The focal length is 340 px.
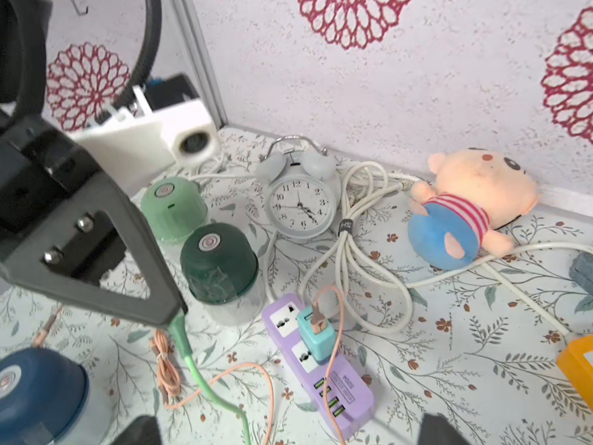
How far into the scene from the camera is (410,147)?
24.42 inches

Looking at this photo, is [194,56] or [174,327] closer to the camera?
[174,327]

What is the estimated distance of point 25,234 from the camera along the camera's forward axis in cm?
16.2

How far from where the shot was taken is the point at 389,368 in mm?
373

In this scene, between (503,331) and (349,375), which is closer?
(349,375)

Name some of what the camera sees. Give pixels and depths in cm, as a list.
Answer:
- light green grinder (173,206): 46.7 cm
- white alarm clock (299,201): 49.2 cm
- purple power strip (317,361): 35.0 cm
- navy blue grinder (26,403): 29.4 cm
- flowered table (466,366): 36.1 cm
- dark green grinder (219,260): 37.8 cm

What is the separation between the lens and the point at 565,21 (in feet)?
1.333

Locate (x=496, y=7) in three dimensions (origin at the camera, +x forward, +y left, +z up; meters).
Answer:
(0.436, -0.242, 0.242)

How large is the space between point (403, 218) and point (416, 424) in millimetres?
279

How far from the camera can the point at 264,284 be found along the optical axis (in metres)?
0.463

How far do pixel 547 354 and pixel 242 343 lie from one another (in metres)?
0.338

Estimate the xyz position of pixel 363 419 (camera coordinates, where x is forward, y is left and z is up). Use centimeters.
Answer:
(32.4, -6.5, -17.8)

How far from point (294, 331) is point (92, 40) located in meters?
0.615

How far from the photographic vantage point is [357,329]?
41.2 centimetres

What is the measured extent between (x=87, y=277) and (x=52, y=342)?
40.1 cm

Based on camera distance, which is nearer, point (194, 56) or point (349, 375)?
point (349, 375)

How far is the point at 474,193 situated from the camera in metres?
0.425

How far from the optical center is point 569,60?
423mm
